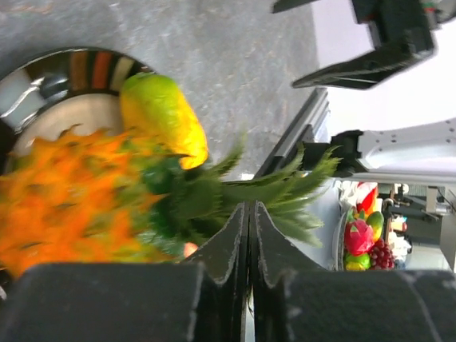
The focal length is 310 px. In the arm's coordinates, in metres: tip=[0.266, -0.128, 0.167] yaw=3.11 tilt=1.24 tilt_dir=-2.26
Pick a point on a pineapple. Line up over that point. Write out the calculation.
Pineapple: at (97, 197)
Going straight down, the gripper lands at: (58, 191)
Gap right in the picture ≈ -0.036 m (measured in the arm's xy plane; from this camera angle, the point appears right of the landing spot)
Gap up in the picture ≈ 0.006 m
Picture right, in the arm's axes = (cos(yaw), sin(yaw)) = (cos(3.11), sin(3.11)) = (-1.000, 0.032)
Picture up, in the arm's axes = (-sin(yaw), cos(yaw)) = (-0.032, -1.000)
Move = gap right * picture right + gap up * picture up = -0.036 * (-1.000, 0.032) + 0.006 * (-0.032, -1.000) = (0.036, -0.007) m
New position = tip + move = (0.266, -0.128) + (0.036, -0.007) = (0.302, -0.135) m
Distance to move = sqrt(0.036^2 + (-0.007)^2) = 0.037 m
Already lined up (within 0.02 m)? 0.037 >= 0.02, so no
